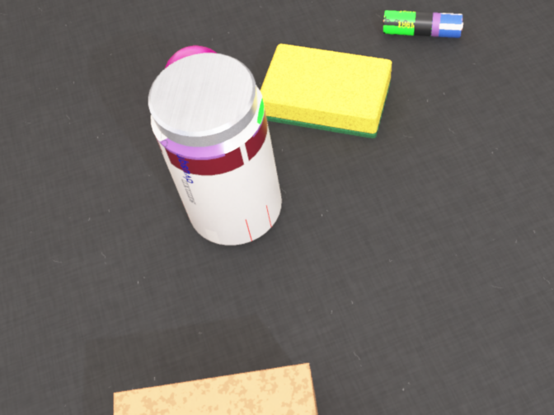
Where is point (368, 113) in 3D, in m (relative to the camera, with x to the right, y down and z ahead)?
(0.074, -0.077, 0.565)

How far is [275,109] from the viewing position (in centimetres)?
58.9

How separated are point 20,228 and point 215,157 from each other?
0.220 m

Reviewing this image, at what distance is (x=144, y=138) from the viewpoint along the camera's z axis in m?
0.611

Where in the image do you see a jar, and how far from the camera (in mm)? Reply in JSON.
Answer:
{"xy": [217, 146], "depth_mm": 440}

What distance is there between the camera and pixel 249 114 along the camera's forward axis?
0.437 meters

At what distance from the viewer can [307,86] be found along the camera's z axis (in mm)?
586

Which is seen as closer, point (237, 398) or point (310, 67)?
point (237, 398)

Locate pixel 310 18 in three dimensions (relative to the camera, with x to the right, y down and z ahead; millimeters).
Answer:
(32, -181, 668)

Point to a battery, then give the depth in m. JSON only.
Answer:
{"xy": [423, 24], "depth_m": 0.625}

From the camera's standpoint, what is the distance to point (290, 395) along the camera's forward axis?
0.414 meters

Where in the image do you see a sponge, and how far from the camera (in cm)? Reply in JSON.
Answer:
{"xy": [326, 90], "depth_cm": 58.2}

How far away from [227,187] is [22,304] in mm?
194

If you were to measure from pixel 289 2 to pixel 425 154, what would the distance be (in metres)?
0.220

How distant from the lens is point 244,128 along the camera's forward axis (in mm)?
441

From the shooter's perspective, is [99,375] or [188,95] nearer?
[188,95]

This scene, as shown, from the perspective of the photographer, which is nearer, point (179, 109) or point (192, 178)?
point (179, 109)

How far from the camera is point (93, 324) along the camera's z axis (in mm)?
524

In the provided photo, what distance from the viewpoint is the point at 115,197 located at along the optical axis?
582mm

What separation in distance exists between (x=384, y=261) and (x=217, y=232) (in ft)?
0.420
